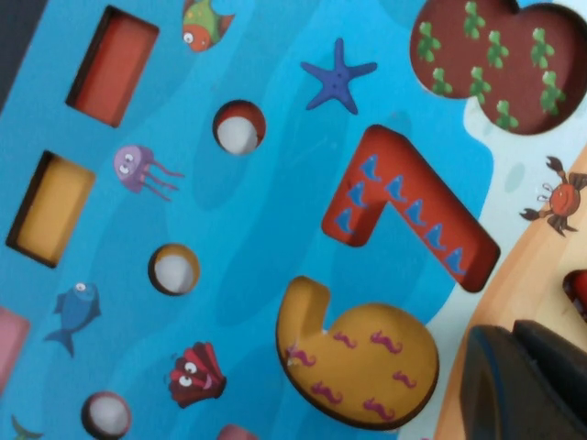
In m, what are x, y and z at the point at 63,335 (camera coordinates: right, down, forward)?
(-0.054, 0.026, 0.132)

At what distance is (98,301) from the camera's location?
0.428 ft

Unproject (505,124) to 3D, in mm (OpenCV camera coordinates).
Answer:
(46, -22, 123)

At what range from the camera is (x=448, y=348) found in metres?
0.12

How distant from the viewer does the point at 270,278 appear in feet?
0.42

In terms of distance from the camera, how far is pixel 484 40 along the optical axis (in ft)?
0.41

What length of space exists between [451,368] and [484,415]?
23 millimetres

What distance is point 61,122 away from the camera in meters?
0.13

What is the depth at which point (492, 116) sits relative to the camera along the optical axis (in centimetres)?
12.3

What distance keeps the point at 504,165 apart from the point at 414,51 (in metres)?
0.03

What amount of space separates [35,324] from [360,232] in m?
0.08

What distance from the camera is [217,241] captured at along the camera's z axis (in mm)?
127

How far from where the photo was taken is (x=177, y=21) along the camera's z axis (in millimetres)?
127

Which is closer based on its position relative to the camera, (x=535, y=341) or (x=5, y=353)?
(x=535, y=341)

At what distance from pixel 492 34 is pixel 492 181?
0.03 m

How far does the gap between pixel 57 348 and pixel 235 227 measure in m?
0.05

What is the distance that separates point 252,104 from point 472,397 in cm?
7.7

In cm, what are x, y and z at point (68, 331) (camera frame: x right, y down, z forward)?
(-5.3, 2.5, 13.2)

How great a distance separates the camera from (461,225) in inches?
4.90
